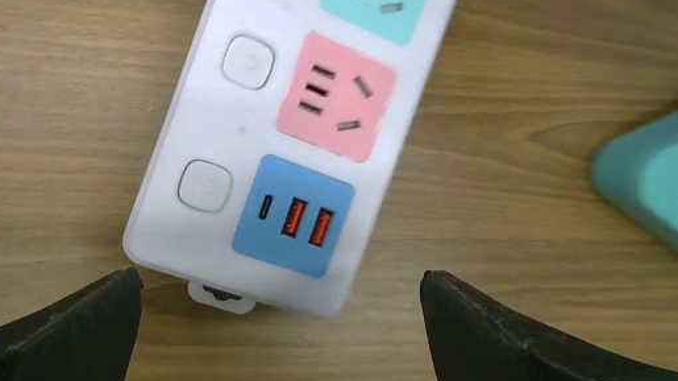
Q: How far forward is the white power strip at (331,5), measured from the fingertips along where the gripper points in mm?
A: 78
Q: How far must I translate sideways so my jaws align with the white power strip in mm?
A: right: 16
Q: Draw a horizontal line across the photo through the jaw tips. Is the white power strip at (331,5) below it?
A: no
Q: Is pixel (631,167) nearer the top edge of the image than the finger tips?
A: yes
